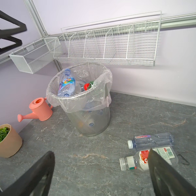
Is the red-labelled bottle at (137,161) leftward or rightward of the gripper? Right.
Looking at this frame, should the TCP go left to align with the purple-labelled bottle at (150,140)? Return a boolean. False
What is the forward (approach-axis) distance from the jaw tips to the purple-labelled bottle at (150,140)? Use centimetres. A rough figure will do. 26 centimetres.
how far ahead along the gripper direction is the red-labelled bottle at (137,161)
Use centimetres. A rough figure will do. 21 centimetres.
